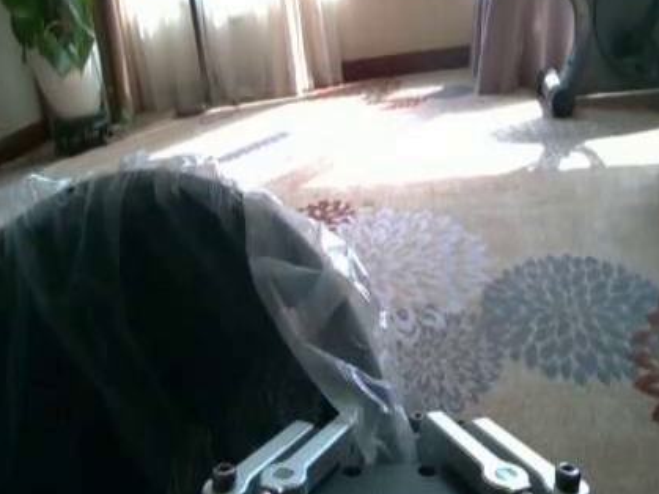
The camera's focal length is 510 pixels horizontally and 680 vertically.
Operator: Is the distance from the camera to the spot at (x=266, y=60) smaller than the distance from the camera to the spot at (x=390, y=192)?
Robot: nope
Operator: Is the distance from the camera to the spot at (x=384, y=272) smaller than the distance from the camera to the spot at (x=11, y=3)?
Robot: yep
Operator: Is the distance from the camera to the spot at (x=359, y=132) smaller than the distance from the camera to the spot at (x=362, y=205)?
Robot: nope
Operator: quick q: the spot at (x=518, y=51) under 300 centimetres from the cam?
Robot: yep
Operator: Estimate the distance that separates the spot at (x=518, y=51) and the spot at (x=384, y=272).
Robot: 148 centimetres
